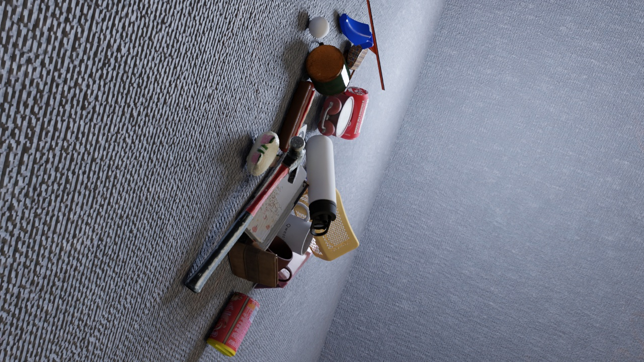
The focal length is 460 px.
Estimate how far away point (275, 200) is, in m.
0.946
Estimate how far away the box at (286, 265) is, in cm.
123.3
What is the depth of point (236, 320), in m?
0.969
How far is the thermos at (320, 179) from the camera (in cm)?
110.2
